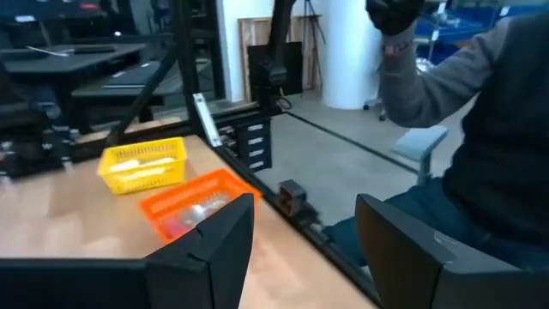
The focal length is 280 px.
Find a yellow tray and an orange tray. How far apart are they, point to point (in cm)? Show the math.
Yellow tray: at (143, 166), depth ≈ 52.4 cm
Orange tray: at (225, 184), depth ≈ 50.2 cm
Gap across the image ≈ 16.2 cm
Depth gap = 52.4 − 50.2 = 2.2 cm
Distance = √(gap across the image² + depth gap²) = √(16.2² + 2.2²) = 16.3 cm
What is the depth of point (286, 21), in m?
0.698
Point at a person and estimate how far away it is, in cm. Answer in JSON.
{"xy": [480, 154], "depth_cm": 58.8}
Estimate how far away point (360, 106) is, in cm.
312.5
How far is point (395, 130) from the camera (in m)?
2.677
